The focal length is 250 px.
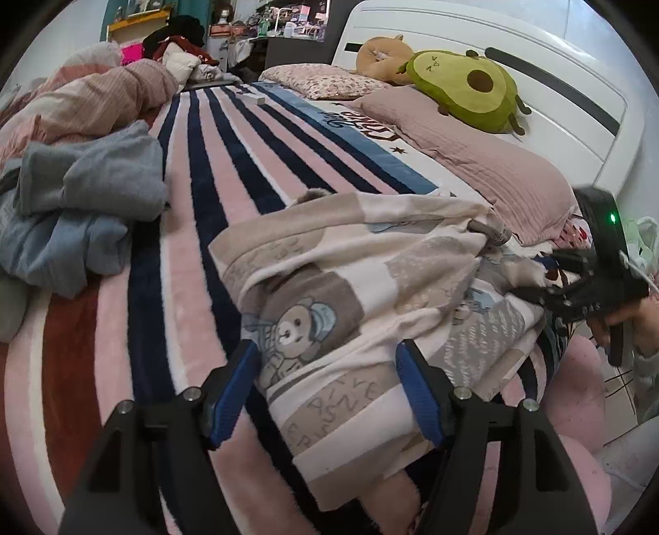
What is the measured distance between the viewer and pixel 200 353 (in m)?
0.15

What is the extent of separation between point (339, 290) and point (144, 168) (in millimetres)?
218

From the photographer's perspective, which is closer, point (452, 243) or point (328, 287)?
point (328, 287)

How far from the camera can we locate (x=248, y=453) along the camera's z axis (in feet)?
0.37

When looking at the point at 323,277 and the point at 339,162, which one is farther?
the point at 339,162

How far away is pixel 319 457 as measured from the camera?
0.09m

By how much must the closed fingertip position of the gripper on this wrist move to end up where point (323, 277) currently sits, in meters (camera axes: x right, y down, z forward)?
(-0.002, -0.034, 0.005)

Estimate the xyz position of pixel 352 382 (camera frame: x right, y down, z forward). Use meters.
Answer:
(0.011, 0.046, 0.104)

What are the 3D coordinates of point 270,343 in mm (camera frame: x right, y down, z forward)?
(-29, 34, 124)

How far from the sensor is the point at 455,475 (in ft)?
0.13

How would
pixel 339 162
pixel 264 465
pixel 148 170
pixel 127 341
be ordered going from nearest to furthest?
pixel 264 465 < pixel 127 341 < pixel 148 170 < pixel 339 162

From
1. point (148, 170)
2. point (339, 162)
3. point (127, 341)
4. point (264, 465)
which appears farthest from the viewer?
point (339, 162)

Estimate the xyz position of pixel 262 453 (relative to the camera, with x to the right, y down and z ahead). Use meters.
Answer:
(-0.036, 0.099, 0.114)

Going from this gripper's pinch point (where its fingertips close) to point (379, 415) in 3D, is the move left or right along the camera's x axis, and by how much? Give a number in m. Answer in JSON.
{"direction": "right", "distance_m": 0.023}

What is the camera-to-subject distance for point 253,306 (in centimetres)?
14.0

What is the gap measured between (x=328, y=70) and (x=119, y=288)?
4.270 feet

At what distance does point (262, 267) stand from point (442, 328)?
114mm

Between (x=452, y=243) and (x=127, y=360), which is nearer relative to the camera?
(x=127, y=360)

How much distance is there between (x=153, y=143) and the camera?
8.84 inches

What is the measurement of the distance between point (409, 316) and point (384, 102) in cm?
69.0

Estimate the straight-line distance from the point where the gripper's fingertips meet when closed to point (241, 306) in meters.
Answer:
0.05

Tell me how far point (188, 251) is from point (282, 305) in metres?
0.13

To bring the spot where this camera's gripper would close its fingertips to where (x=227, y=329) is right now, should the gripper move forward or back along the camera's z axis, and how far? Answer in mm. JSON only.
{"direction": "forward", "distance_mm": 32}

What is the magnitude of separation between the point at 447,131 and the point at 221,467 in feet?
2.20

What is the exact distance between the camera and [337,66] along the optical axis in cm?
106.6

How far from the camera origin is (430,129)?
0.48 m

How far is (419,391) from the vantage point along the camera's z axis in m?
0.08
